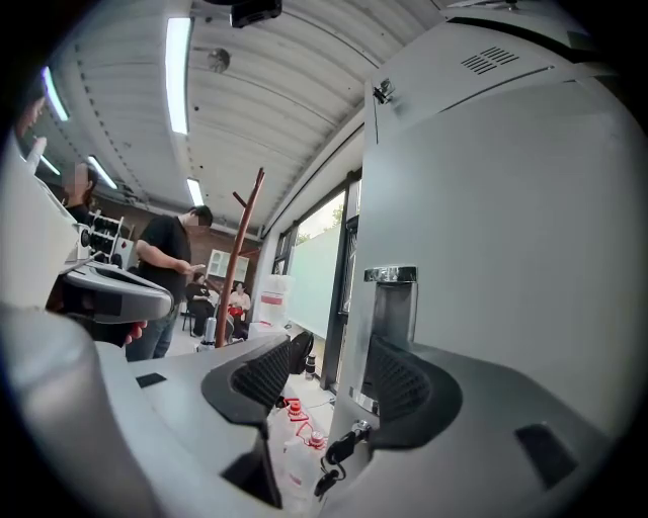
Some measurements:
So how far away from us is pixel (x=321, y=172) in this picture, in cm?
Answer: 183
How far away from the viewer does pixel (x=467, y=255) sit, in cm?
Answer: 7
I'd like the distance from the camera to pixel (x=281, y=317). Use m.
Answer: 1.40
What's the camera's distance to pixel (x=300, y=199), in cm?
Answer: 253
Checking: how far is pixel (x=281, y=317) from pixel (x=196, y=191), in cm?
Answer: 329
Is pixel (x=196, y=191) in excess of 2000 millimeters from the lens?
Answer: Yep.
